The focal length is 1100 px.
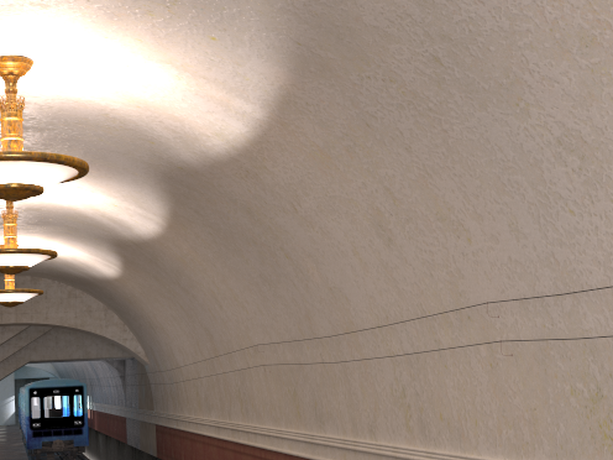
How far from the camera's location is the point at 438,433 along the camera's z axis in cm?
767

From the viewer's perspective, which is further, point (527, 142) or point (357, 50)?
point (357, 50)

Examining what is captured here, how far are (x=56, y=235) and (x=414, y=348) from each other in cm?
879

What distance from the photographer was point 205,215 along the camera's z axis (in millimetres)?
10579

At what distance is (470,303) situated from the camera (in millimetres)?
6713

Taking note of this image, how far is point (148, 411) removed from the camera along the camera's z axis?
2308 cm

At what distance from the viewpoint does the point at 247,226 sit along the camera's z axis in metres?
9.89

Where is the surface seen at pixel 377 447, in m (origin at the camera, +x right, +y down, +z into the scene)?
(0.58, 1.76, 8.89)

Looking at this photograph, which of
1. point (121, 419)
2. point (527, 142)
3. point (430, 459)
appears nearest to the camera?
point (527, 142)

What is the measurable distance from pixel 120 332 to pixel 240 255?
11240 mm

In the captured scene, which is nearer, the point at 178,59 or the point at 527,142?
the point at 527,142

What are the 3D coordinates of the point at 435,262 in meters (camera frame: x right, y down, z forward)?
(0.81, 0.21, 6.92)

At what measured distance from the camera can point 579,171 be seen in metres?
5.00

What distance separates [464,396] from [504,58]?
2935 millimetres

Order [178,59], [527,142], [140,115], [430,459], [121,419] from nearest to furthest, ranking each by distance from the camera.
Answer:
[527,142] < [178,59] < [430,459] < [140,115] < [121,419]

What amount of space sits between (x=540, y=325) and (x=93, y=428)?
34.4 m

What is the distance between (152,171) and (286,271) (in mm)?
1544

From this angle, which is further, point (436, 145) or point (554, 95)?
point (436, 145)

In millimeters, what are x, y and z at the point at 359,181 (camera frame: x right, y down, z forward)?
(340, -316, 7153)

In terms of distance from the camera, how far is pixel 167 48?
6.85 metres

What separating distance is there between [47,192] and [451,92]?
25.3ft

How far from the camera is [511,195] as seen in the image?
5.66 metres

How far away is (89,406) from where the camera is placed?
39886 mm
